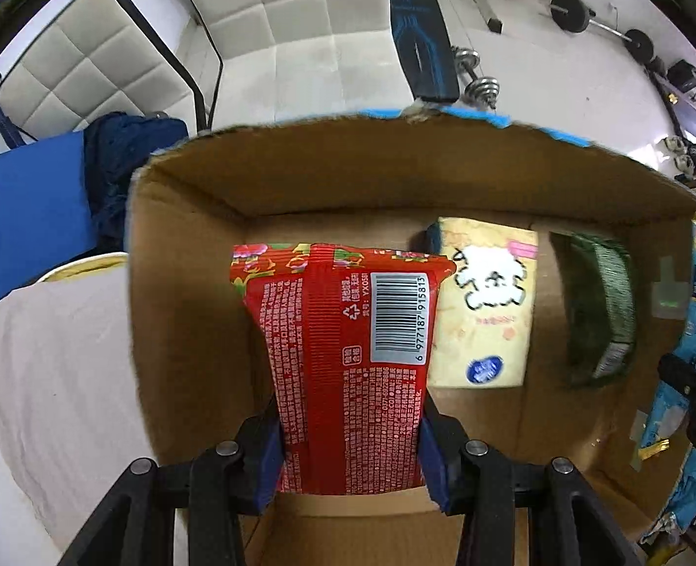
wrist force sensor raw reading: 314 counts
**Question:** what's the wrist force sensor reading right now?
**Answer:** The wrist force sensor reads 314 counts.

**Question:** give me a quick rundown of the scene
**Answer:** A black two-finger gripper is holding a red packet covered in small white print over a cardboard box. A cream pack with a fluffy white cartoon animal and a dark green packet are also in the box. Around it are quilted pale chairs, some dumbbells and a barbell on a light floor.

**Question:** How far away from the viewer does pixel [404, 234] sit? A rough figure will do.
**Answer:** Approx. 188 mm

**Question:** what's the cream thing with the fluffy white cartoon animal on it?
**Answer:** It's a small cream-coloured pack with a cartoon animal printed on the front.

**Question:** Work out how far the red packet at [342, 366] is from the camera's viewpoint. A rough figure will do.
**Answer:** Approx. 86 mm

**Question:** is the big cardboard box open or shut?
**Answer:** It's open at the top.

